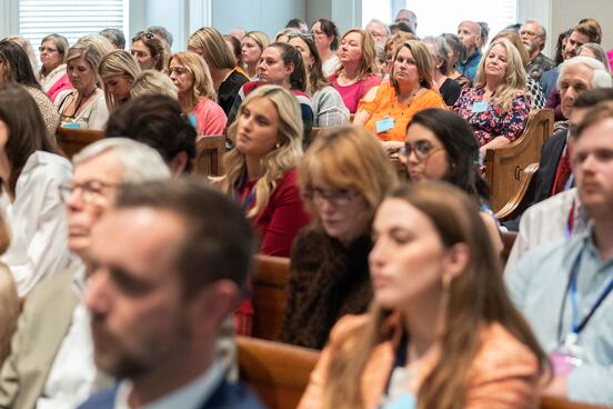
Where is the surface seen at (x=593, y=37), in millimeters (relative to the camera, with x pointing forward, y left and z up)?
(17551, -2515, 1464)

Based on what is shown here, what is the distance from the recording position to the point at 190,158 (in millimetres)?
6961

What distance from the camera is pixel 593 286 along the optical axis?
15.9 ft

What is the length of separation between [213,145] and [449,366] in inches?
293

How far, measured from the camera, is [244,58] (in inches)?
649

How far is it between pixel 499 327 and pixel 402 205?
311mm

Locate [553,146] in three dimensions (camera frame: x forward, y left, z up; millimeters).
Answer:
(8595, -1059, 250)

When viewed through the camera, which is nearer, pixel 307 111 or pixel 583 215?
pixel 583 215

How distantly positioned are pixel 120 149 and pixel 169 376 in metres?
2.25

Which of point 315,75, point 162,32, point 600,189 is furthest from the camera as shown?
point 162,32

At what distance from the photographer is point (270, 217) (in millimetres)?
7329

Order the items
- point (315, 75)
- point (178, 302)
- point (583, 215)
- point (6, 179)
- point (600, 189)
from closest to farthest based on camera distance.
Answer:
point (178, 302), point (600, 189), point (583, 215), point (6, 179), point (315, 75)

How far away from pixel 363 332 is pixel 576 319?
0.97 metres

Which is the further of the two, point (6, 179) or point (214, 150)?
point (214, 150)

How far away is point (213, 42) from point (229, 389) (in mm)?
11225

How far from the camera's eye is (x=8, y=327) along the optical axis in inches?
193

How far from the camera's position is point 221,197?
2924 millimetres

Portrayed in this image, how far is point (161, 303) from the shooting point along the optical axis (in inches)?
106

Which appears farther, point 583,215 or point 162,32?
point 162,32

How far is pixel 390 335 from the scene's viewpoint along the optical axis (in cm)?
403

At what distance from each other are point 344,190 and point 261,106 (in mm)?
2463

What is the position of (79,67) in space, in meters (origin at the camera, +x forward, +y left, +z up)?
(12.69, 1.43, 0.87)

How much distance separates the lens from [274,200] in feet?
24.0
